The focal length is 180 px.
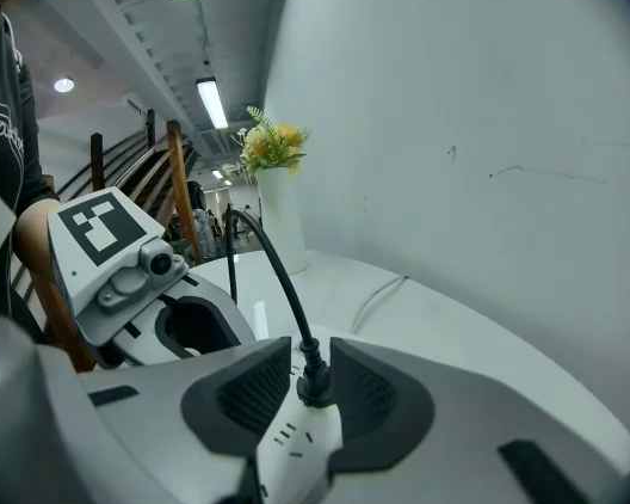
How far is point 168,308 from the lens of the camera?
11.6cm

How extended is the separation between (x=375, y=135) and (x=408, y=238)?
0.235m

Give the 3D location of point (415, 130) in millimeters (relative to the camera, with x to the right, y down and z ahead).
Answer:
(172, -205, 249)

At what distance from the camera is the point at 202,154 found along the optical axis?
10.369ft

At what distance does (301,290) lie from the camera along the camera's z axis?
0.338m

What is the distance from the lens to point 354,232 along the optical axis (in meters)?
0.524

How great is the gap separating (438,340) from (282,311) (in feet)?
0.738

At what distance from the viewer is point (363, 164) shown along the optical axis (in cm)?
41.3

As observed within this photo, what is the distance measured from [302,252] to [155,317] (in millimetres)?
336

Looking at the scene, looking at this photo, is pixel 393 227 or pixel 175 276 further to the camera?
pixel 393 227

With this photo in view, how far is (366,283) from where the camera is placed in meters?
0.329

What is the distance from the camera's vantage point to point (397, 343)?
0.606 ft

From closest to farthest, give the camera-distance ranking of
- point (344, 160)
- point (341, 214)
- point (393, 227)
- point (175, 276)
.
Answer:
point (175, 276)
point (393, 227)
point (344, 160)
point (341, 214)

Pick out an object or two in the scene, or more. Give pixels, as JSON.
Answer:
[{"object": "black round plug", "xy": [313, 389]}]

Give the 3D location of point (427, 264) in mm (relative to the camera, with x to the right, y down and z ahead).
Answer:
(203, 23, 295)

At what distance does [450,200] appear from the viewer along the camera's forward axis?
229 millimetres

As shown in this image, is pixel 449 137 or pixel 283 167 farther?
pixel 283 167

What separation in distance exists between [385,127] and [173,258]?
413 millimetres
